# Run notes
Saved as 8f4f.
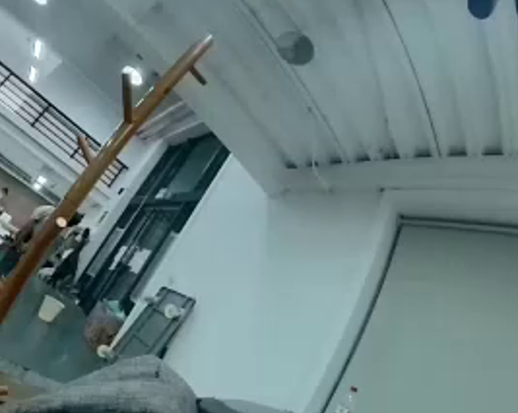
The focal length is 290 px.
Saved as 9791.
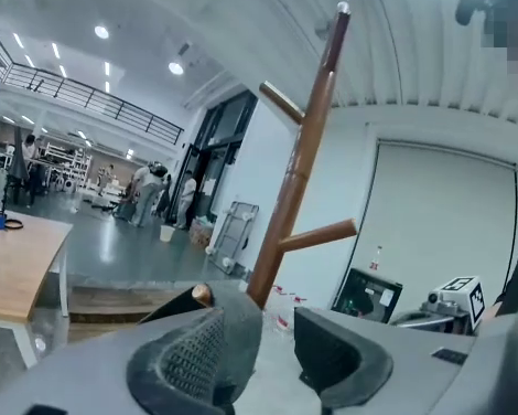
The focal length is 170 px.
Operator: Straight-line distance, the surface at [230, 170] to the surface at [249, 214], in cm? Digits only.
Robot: 175
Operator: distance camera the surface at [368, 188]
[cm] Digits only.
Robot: 174
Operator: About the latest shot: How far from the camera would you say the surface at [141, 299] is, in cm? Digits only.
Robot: 115
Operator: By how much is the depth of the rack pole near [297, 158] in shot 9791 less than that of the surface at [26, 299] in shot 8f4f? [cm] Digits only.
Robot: 258
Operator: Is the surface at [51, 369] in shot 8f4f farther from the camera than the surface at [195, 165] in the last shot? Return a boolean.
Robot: false
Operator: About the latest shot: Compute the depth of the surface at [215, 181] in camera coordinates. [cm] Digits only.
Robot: 410
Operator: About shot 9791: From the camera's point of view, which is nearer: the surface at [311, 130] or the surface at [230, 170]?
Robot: surface at [311, 130]
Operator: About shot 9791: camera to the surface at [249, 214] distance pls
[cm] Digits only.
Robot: 251
